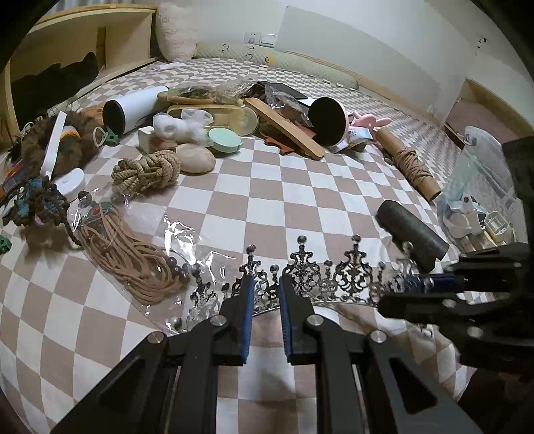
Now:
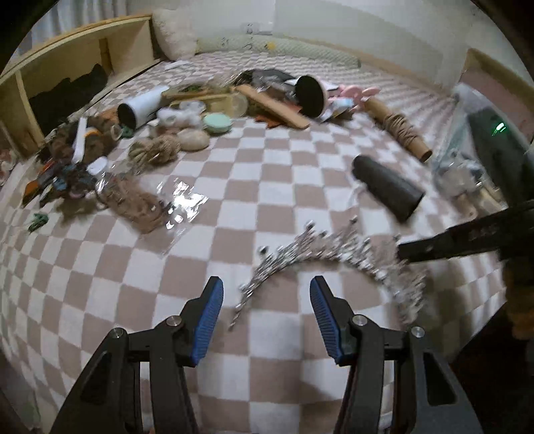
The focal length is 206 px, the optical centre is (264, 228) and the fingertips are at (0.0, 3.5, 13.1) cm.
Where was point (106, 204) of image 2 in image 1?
[82, 246]
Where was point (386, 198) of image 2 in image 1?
[414, 251]
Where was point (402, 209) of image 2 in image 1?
[428, 263]
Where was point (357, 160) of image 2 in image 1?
[387, 205]
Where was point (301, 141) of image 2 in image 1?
[320, 175]
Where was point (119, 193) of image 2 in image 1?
[104, 236]
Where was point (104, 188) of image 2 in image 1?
[81, 224]
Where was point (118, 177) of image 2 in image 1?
[101, 208]
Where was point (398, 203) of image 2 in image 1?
[425, 256]
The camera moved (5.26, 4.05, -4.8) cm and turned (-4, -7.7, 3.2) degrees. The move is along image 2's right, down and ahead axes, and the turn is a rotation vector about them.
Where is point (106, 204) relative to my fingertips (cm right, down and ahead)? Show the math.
Match in image 1: (82, 246)
Lens distortion: too large to triangulate
Depth ≈ 19.4 cm
Right of the camera ≈ -19.2 cm
Down from the camera ≈ -2.9 cm
Offset = (right, down, depth) − fingertips = (-19.2, -2.9, 19.4) − (0.0, 3.5, 13.1) = (-19.2, -6.4, 6.3) cm
Would the fingertips close on that exact spot? no
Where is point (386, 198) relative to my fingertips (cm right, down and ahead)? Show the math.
Match in image 1: (414, 251)
Lens distortion: too large to triangulate
Depth ≈ 22.4 cm
Right of the camera ≈ 15.4 cm
Down from the camera ≈ -3.8 cm
Offset = (right, down, depth) − fingertips = (15.4, -3.8, 22.4) − (0.0, 3.5, 13.1) = (15.4, -7.3, 9.3) cm
Would the fingertips close on that exact spot? no
